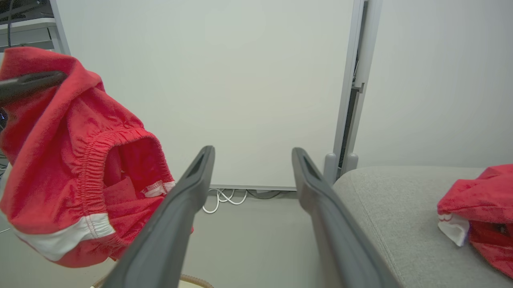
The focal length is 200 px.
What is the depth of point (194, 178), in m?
0.084
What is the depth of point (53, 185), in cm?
14.2
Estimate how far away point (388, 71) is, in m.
0.607
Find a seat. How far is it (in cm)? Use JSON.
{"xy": [384, 208], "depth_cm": 32.9}
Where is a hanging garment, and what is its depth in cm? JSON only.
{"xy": [60, 160], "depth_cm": 14.7}
